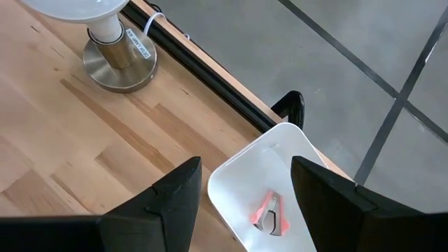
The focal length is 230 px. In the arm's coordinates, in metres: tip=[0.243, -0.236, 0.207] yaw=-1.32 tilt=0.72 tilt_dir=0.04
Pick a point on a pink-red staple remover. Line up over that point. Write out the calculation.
Pink-red staple remover: pixel (269, 214)
Where the gripper would land: (213, 187)
Offset right in the picture ≈ 0.085 m
Offset up in the picture ≈ -0.029 m
Picture right, in the arm's axes = (cos(yaw), sin(yaw)) = (cos(-1.32), sin(-1.32)) = (0.248, -0.969)
Picture up, in the arm's axes = (-sin(yaw), cos(yaw)) = (0.969, 0.248)
Move = offset right × picture right + offset up × picture up = 0.085 × (0.248, -0.969) + (-0.029) × (0.969, 0.248) = (-0.007, -0.090) m
New position = tip + move = (0.243, -0.236) + (-0.007, -0.090) = (0.236, -0.326) m
Length of the move = √((-0.007)² + (-0.090)²) = 0.090 m
Lined up to begin with (within 0.02 m)? 0.090 ≥ 0.02, so no
